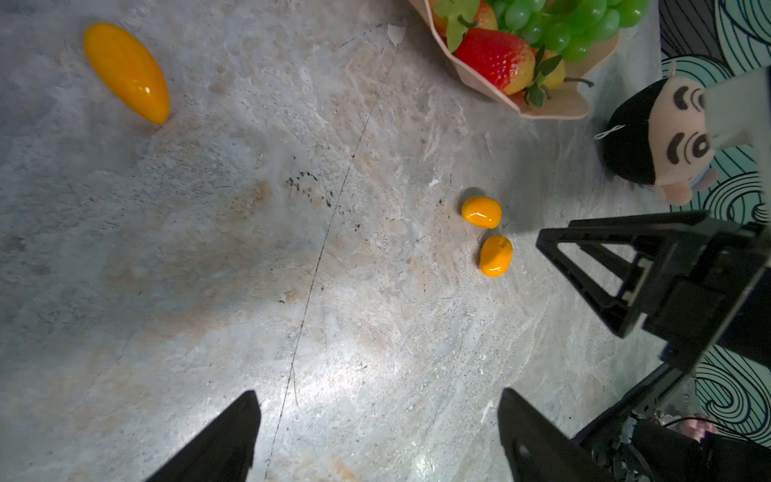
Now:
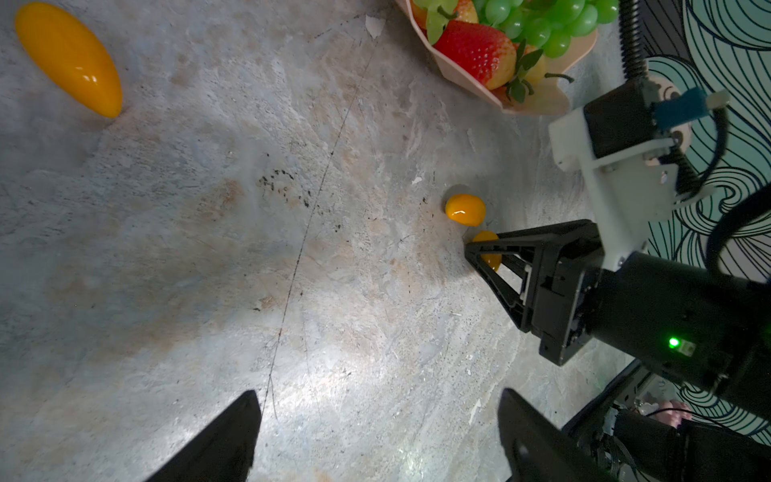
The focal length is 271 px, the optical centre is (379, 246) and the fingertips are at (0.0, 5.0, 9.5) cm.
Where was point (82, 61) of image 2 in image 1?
[137, 74]
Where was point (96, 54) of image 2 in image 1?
[149, 67]
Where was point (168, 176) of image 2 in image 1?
[206, 176]
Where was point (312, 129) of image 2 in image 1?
[335, 134]
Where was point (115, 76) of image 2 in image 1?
[164, 87]
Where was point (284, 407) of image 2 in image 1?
[304, 394]
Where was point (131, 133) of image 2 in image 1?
[175, 137]
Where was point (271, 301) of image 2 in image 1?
[294, 295]
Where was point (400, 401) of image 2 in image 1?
[413, 396]
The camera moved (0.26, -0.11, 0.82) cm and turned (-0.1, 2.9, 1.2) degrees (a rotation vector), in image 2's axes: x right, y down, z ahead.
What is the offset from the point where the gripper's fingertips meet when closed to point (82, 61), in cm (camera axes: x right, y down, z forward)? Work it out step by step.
Match in image 1: (137, 74)
Lens distortion: small
With the camera's turn undone = (137, 74) rotated by (0.1, -2.9, -1.2) degrees = (107, 70)
Disparity in x = 107 - 82 = 25 px
Pixels from centre = 107 - 379 = -272 px
Depth = (focal length * move right - pixels from centre * move ahead) / disparity = (271 * 0.26 - (-272) * 0.82) / 25 = (70.46 - (-223.04)) / 25 = 293.5 / 25 = 11.7 cm
Right of the camera: about -12.9 cm
Down from the camera: about -7.5 cm
From the fingertips = (right, down, depth) - fingertips = (-12.9, -7.5, 11.7) - (0.0, 5.0, 9.5) = (-12.9, -12.5, 2.2) cm
Between the fingers? no
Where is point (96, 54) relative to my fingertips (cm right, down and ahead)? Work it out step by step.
Match in image 1: (149, 67)
Lens distortion: small
With the camera's turn undone = (149, 67) rotated by (0.1, -2.9, -1.2) degrees = (120, 63)
Disparity in x = 120 - 96 = 24 px
Pixels from centre = 120 - 379 = -259 px
Depth = (focal length * move right - pixels from centre * move ahead) / disparity = (271 * 0.26 - (-259) * 0.82) / 24 = (70.46 - (-212.38)) / 24 = 282.84 / 24 = 11.8 cm
Right of the camera: about -12.4 cm
Down from the camera: about -7.9 cm
From the fingertips = (right, down, depth) - fingertips = (-12.4, -7.9, 11.8) - (0.0, 5.0, 9.5) = (-12.4, -12.9, 2.3) cm
Between the fingers? no
